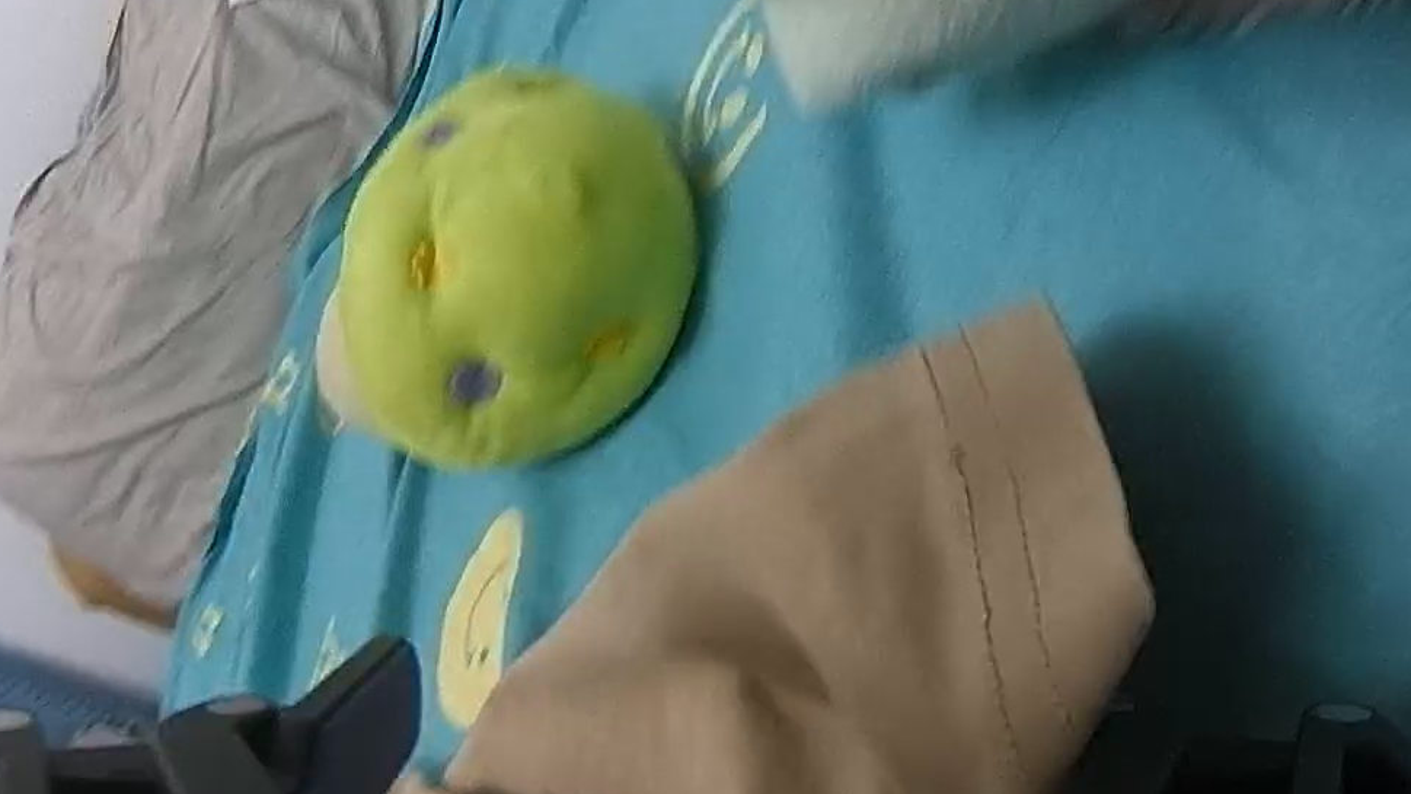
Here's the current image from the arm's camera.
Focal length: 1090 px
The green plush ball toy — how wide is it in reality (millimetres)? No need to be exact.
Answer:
~91 mm
